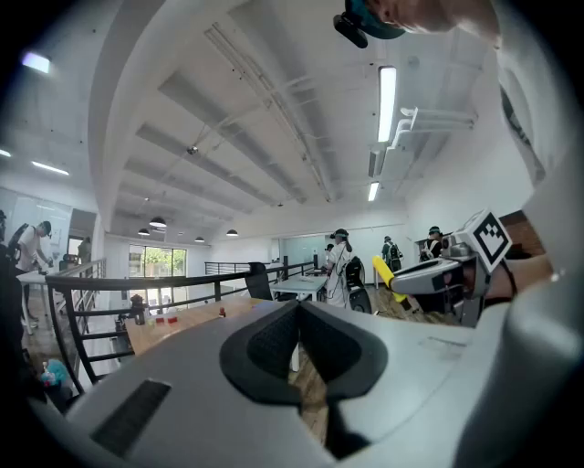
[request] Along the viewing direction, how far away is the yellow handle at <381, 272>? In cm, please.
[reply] 19.0 cm
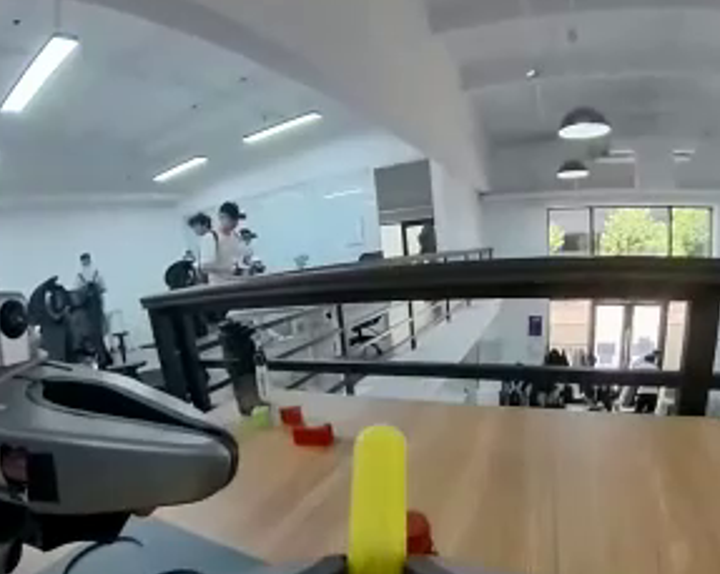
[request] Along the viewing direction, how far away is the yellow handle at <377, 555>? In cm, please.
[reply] 9.3 cm
